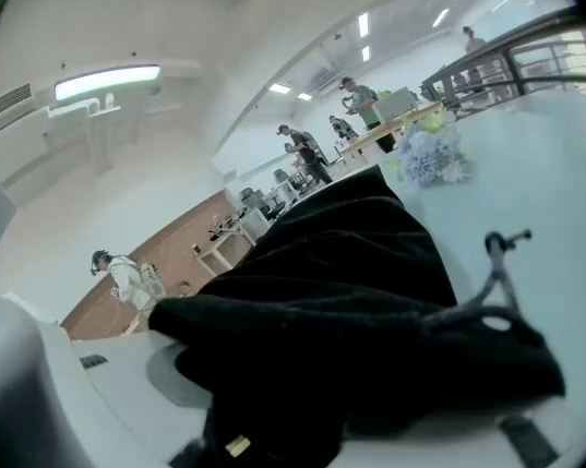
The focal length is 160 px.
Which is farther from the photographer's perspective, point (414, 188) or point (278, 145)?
point (278, 145)

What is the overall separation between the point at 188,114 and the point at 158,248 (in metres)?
2.668

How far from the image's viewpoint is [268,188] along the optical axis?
4.269 metres

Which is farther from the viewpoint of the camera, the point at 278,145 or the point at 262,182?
the point at 278,145

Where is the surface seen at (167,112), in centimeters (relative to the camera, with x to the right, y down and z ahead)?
(-228.8, -226.5, 218.2)

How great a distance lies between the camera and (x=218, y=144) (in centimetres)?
277.7

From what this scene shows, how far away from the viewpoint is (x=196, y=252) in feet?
8.156

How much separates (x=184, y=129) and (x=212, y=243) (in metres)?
2.707

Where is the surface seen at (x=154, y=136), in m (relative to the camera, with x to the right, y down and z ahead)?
(-2.586, -1.857, 2.275)

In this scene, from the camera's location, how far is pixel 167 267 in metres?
2.104

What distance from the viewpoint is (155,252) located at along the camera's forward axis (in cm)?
203.0

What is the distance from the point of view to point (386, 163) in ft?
1.426

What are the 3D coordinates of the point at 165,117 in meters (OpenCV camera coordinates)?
(-2.368, -2.220, 2.232)

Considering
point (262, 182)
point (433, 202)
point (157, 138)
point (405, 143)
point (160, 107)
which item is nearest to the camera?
point (433, 202)

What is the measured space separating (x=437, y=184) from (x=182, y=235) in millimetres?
3028

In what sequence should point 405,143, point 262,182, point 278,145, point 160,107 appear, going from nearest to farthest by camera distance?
point 405,143
point 160,107
point 262,182
point 278,145

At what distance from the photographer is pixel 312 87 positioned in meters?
4.855

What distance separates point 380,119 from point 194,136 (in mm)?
3369

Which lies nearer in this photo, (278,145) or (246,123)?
(246,123)

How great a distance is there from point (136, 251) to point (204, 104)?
2.732 m

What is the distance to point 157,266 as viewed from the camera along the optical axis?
6.561 ft

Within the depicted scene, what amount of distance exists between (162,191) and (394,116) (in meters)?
3.360

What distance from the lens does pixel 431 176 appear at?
0.678 ft
